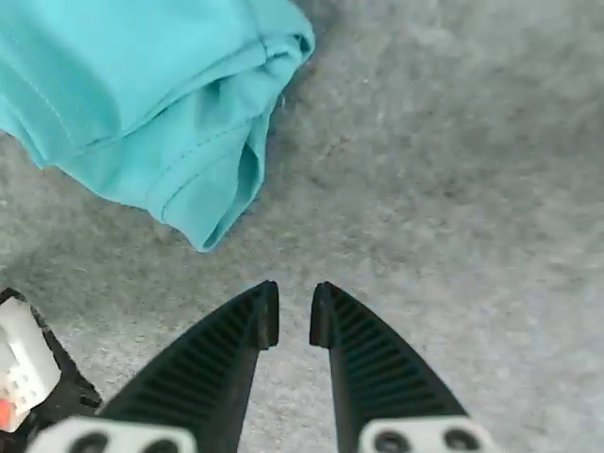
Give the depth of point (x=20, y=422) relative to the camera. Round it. approximately 0.23 metres
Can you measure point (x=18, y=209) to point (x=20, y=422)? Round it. approximately 0.13 metres
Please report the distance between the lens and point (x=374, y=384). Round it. approximately 0.09 metres
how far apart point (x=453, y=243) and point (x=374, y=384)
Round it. approximately 0.11 metres
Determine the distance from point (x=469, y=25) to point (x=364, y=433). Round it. approximately 0.14 metres
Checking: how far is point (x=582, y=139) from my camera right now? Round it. approximately 0.17 metres
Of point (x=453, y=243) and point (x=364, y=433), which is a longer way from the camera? point (x=453, y=243)
